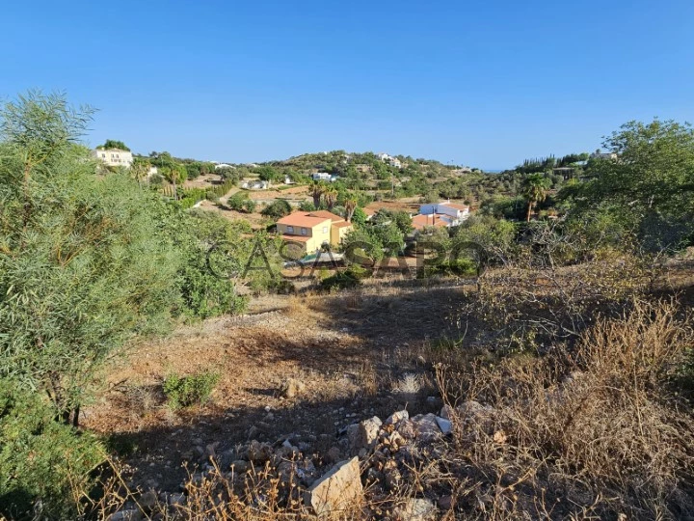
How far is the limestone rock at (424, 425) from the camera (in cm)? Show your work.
Endpoints: (419, 414), (426, 441)
Physical size: about 24.8 cm
Apparent size = sqrt((426 - 419)^2 + (441 - 414)^2) = 28 px
Focal length: about 340 px
Distance = focal length * physical size / apparent size = 340 * 24.8 / 28 = 301.1 cm
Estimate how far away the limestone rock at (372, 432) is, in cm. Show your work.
Endpoints: (370, 417), (370, 447)
Physical size: about 26.6 cm
Apparent size = 447 - 417 = 30 px
Distance = focal length * physical size / apparent size = 340 * 26.6 / 30 = 301.5 cm
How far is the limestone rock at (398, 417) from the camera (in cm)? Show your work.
Endpoints: (385, 422), (408, 413)
Physical size: about 23.5 cm
Apparent size = sqrt((408 - 385)^2 + (422 - 413)^2) = 25 px
Distance = focal length * physical size / apparent size = 340 * 23.5 / 25 = 319.6 cm
